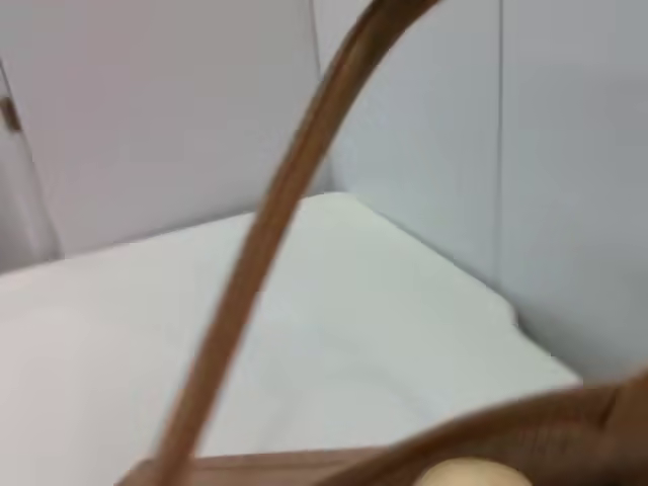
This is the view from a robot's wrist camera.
- measured depth of the spot at pixel [82, 188] (metres): 0.820
- measured depth of the spot at pixel [88, 363] (metres): 0.596
- measured depth of the spot at pixel [512, 373] (metres): 0.499
- measured depth of the spot at pixel [10, 138] (metres): 0.773
- measured depth of the spot at pixel [122, 50] (metres): 0.772
- measured depth of the spot at pixel [502, 336] (metres): 0.545
- the spot at pixel [325, 281] depth estimate (metres): 0.673
